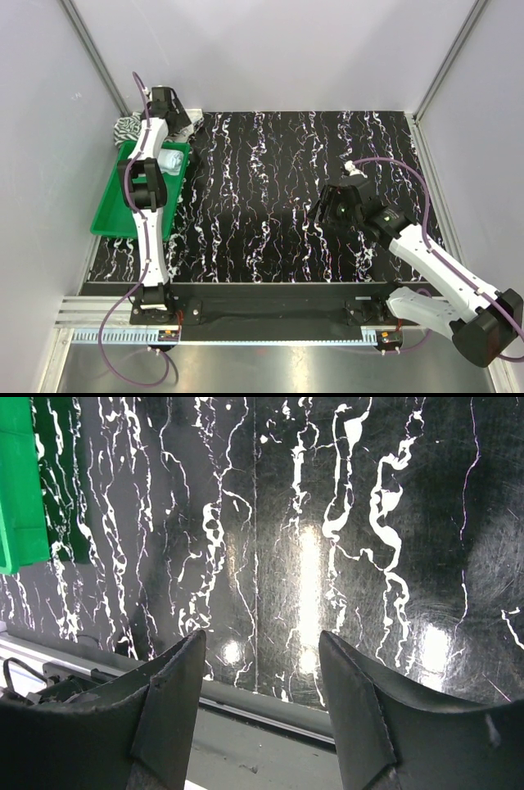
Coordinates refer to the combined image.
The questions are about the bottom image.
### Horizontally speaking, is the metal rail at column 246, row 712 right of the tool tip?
nope

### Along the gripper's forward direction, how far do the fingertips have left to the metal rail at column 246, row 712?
~56 millimetres

